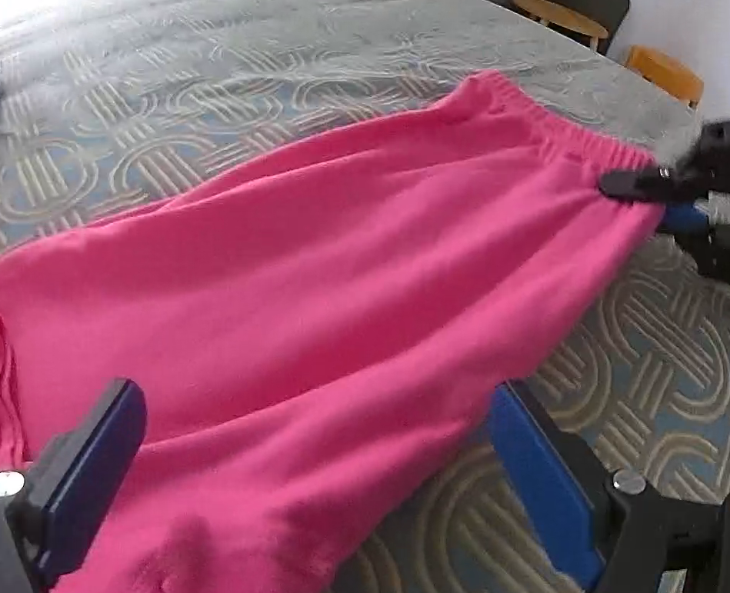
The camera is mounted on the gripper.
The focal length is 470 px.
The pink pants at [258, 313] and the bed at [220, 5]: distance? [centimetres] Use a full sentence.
Measured in 3D, the distance from the pink pants at [258, 313] to the bed at [220, 5] is 43.0 cm.

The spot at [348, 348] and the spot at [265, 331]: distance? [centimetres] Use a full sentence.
Measured in 3D, the distance from the spot at [348, 348] to the spot at [265, 331] is 2.9 cm.

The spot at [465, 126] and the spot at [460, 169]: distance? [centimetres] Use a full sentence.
Measured in 3D, the distance from the spot at [465, 126] to the spot at [460, 169] is 4.2 cm.

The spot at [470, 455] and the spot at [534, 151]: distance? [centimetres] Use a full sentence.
Measured in 3D, the distance from the spot at [470, 455] to the spot at [534, 151] is 17.5 cm.

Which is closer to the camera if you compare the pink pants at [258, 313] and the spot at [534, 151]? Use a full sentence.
Comparing the pink pants at [258, 313] and the spot at [534, 151], the smaller distance from the camera belongs to the pink pants at [258, 313].

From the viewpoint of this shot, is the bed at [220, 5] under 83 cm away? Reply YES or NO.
YES

